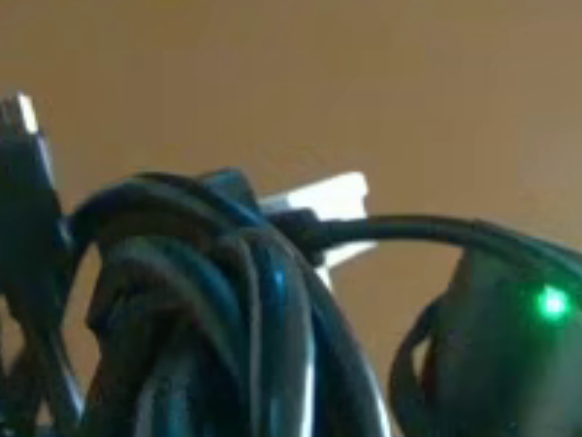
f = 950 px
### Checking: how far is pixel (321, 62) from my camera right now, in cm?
83.1 centimetres

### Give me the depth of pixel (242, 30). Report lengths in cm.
84.2 centimetres

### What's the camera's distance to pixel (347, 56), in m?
0.826 metres

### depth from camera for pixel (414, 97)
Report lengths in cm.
81.8 centimetres

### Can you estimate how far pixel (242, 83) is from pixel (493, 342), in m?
0.606 metres

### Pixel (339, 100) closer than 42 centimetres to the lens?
no

